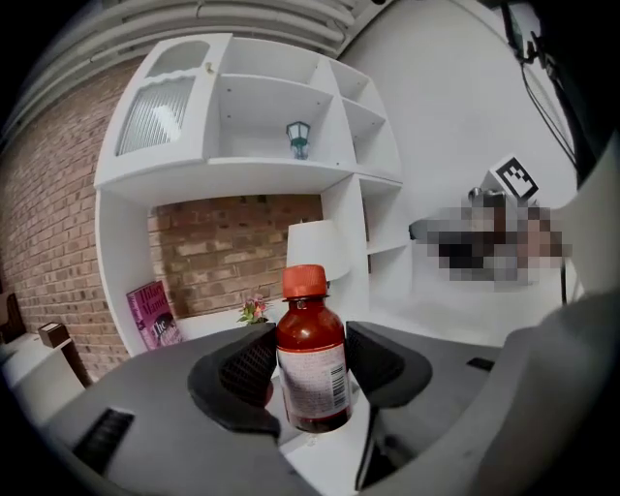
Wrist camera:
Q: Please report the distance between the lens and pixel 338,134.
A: Around 42.4 cm.
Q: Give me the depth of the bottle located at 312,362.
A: Around 7.0 cm.
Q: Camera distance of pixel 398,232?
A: The camera is 59.2 cm from pixel 398,232.
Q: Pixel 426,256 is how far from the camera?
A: I'd estimate 52.5 cm.
